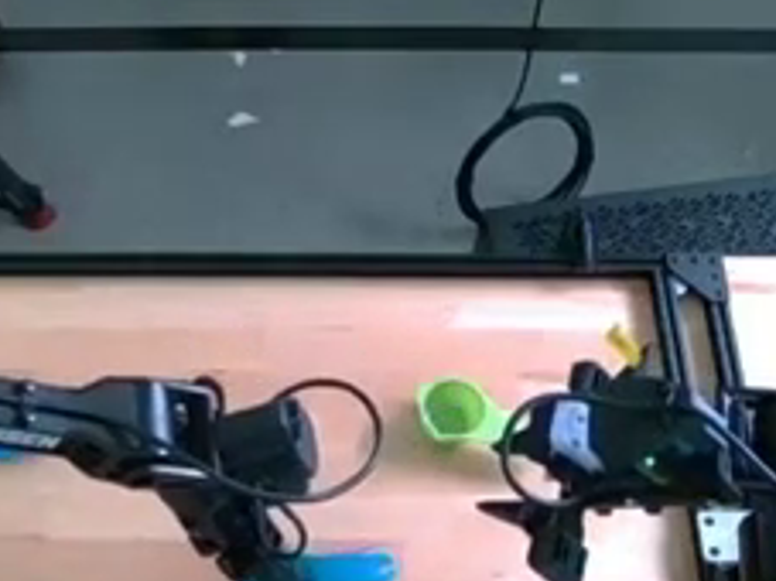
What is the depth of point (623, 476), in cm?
79.5
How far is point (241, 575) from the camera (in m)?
0.881
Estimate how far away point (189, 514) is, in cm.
86.5
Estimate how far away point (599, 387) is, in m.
0.862
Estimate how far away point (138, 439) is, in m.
0.762
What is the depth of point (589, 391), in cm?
86.0
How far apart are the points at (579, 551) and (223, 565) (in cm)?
29.2
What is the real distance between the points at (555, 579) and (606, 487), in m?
0.079
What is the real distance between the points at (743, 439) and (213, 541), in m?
0.408
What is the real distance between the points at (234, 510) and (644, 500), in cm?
31.3
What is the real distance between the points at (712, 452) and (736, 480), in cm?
2.6
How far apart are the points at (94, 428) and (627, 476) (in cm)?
38.6
